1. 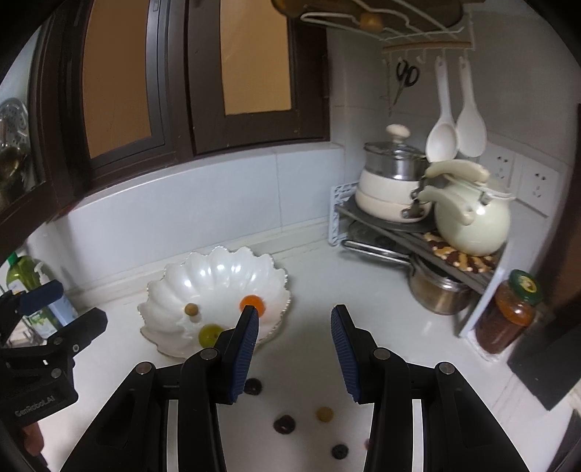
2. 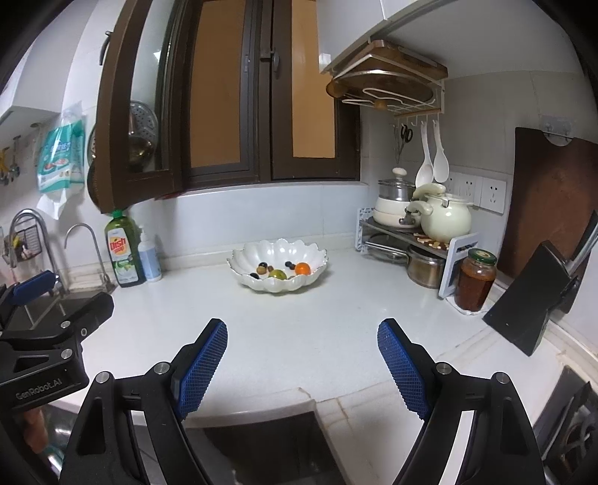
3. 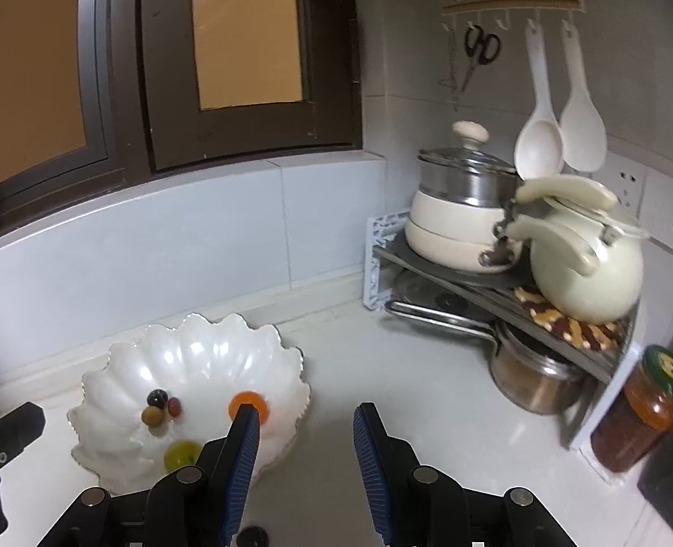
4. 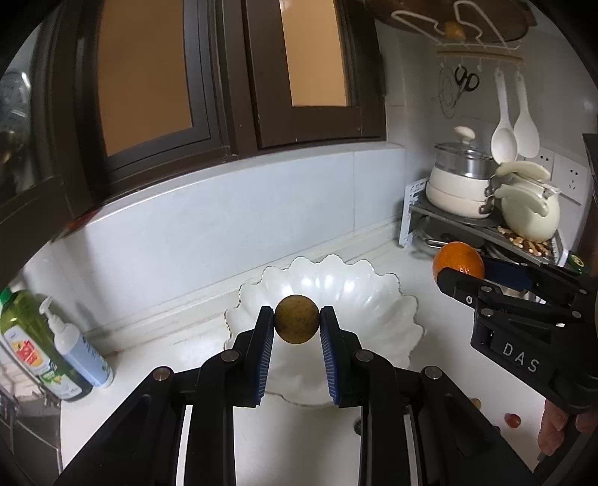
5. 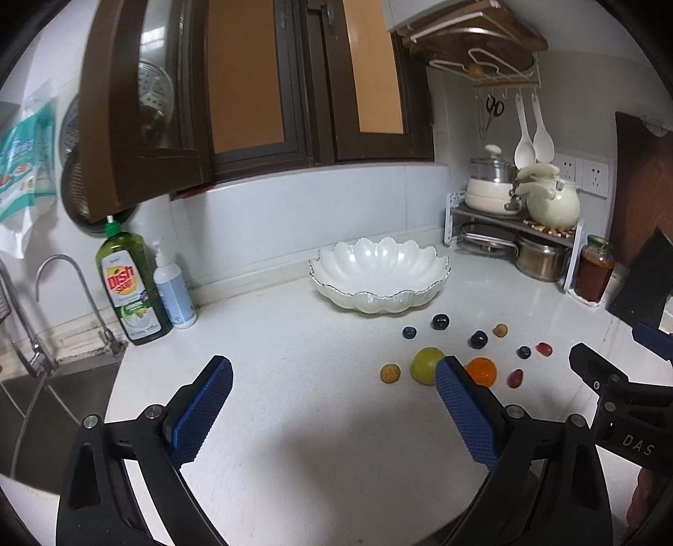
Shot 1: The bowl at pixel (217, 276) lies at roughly 18.6 in from the camera.
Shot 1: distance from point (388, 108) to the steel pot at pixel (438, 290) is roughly 16.5 in
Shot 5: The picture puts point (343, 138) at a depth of 23.8 in.
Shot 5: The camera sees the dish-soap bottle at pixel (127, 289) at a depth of 14.6 in.
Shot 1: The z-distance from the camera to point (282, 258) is 22.1 in.
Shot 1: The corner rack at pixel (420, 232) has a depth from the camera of 15.1 in.
